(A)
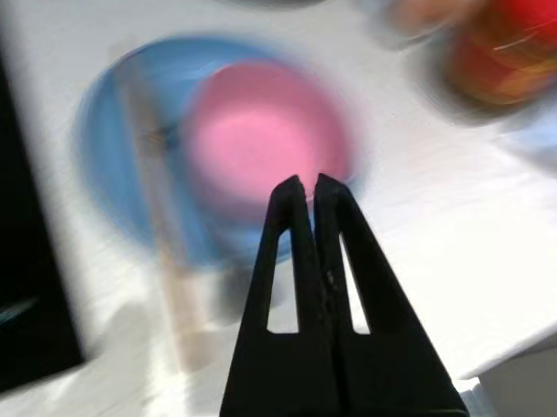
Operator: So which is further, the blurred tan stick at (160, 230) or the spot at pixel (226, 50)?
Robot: The spot at pixel (226, 50)
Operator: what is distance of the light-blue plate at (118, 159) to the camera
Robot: Around 0.323 m
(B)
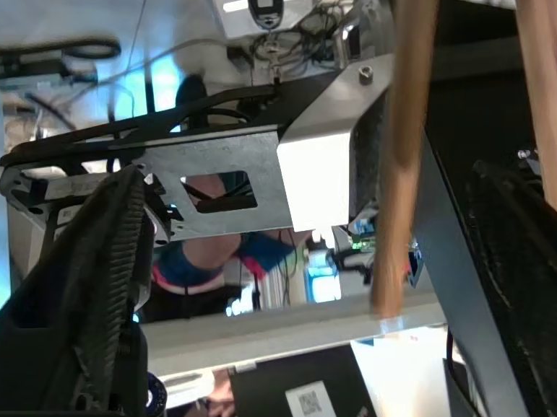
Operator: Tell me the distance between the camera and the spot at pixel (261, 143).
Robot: Around 0.323 m
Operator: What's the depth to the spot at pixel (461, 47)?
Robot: Around 0.312 m
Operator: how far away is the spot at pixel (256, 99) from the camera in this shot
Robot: Around 0.327 m
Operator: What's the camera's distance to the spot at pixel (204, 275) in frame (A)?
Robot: Around 0.302 m
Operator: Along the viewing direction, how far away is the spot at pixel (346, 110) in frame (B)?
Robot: Around 0.310 m
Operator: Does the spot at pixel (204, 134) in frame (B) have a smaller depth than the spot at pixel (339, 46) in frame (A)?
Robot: Yep
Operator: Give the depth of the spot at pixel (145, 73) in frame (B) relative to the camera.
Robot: Around 1.499 m
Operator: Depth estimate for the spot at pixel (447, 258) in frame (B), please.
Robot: Around 0.296 m
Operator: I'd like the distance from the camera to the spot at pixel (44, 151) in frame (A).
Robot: Around 0.318 m
